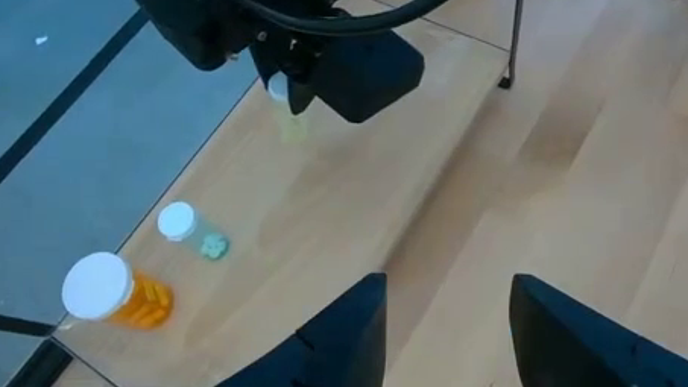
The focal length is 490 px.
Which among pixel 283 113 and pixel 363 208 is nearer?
pixel 363 208

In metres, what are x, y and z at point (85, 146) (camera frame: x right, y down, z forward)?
(-0.818, -0.148, 1.684)

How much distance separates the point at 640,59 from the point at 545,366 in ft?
1.577

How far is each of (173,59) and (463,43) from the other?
153.0 centimetres

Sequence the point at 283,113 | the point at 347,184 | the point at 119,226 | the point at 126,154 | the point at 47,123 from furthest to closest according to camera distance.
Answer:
the point at 47,123 → the point at 126,154 → the point at 119,226 → the point at 283,113 → the point at 347,184

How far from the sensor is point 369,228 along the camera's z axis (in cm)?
39.1

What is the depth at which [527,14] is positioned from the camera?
0.504 meters

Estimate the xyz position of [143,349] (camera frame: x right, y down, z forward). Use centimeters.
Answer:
(-15.3, 12.1, 39.1)

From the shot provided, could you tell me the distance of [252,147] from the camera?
44.7 centimetres

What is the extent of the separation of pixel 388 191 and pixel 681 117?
283mm

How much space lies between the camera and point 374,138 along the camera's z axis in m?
0.425

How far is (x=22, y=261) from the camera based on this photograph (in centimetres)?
153.6

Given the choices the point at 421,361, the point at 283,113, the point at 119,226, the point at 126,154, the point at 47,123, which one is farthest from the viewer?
the point at 47,123

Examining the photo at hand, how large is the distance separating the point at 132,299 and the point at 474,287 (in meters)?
0.259

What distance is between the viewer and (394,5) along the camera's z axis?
53.9 centimetres

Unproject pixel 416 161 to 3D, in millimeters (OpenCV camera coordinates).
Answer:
(61, -26, 407)

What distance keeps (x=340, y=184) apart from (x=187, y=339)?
16.9 cm

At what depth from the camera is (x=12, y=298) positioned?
1491 millimetres

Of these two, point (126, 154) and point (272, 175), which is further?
point (126, 154)

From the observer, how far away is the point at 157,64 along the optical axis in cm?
178.2

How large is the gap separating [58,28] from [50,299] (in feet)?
3.465

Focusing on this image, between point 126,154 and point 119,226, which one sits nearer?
point 119,226

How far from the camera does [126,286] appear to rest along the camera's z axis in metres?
0.344
